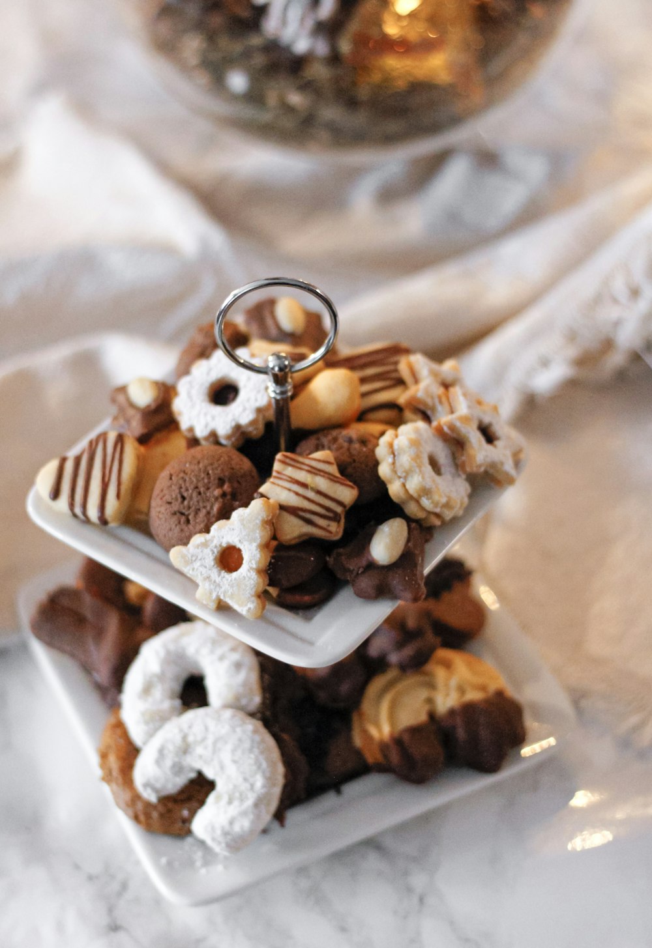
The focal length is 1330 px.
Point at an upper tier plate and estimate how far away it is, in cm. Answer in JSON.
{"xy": [277, 622], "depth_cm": 46.9}
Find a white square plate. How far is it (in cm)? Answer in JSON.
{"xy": [326, 810], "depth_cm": 54.5}
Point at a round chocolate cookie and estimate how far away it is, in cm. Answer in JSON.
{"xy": [127, 793], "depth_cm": 53.2}
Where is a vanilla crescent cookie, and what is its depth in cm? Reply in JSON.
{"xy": [221, 764], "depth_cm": 51.9}
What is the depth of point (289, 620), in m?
0.470
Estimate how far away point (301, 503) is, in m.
0.467
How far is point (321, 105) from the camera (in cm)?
71.1
